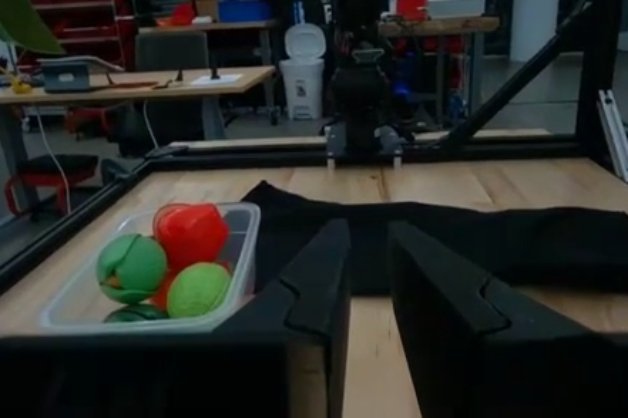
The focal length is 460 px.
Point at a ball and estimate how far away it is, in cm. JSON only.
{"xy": [131, 268], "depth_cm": 32.8}
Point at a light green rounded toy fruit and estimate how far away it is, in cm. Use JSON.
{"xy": [198, 292], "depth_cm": 31.4}
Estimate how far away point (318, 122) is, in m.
4.732
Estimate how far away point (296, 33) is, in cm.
493.2
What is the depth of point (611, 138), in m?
0.689
